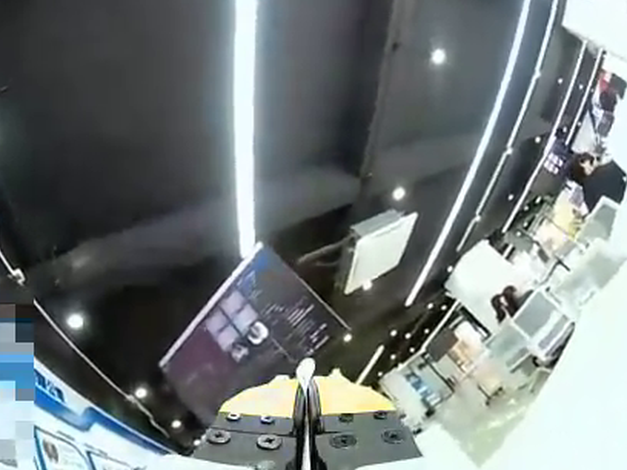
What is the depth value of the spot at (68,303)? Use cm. The depth of the spot at (68,303) is 214.3 centimeters.
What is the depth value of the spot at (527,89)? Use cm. The depth of the spot at (527,89) is 386.2 centimeters.
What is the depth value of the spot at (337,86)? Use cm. The depth of the spot at (337,86) is 241.8 centimeters.
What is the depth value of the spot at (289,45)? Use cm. The depth of the spot at (289,45) is 198.6 centimeters.
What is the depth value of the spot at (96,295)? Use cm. The depth of the spot at (96,295) is 227.2 centimeters.
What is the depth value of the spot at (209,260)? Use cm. The depth of the spot at (209,260) is 276.9 centimeters.
